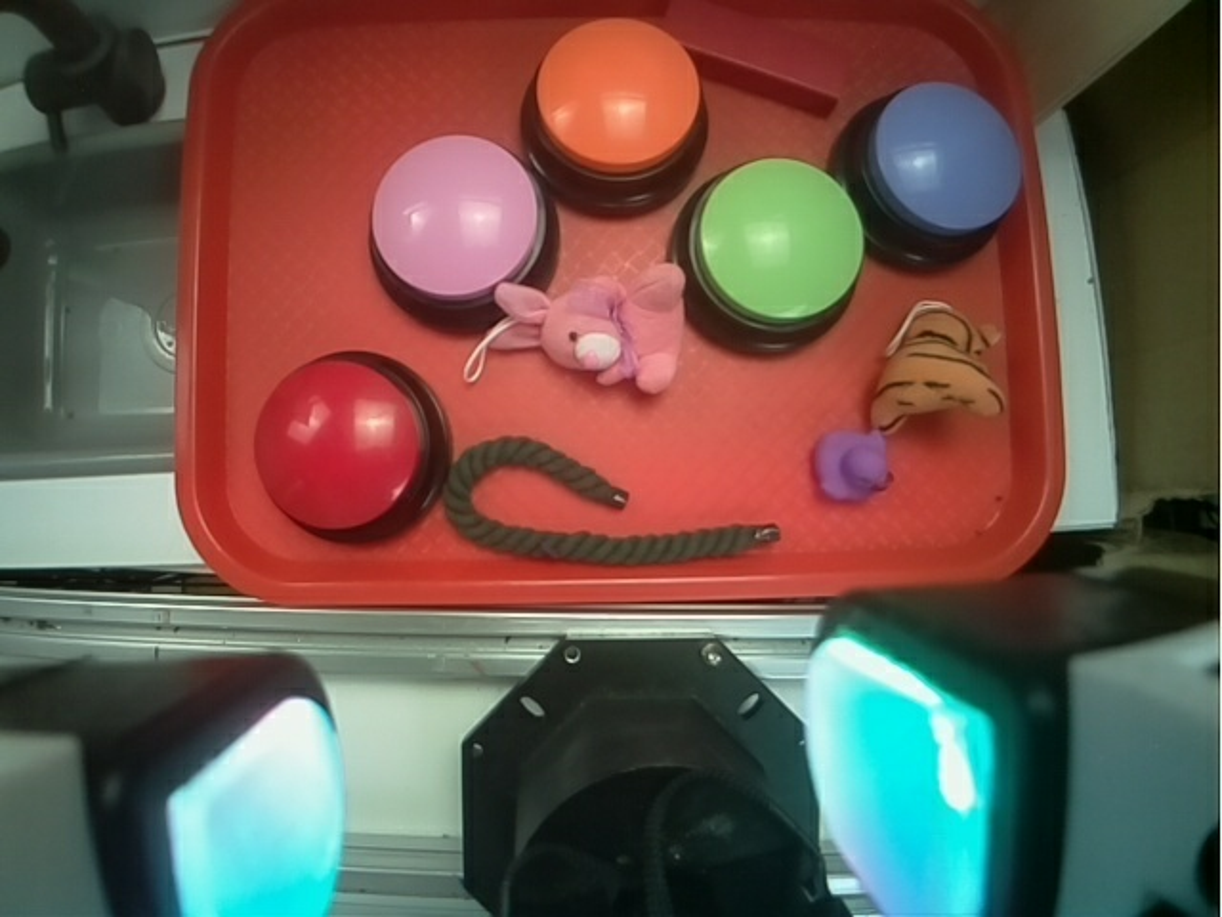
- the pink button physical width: 7.2 cm
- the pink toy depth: 26.2 cm
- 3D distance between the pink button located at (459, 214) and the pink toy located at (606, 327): 7.6 cm
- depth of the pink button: 25.7 cm
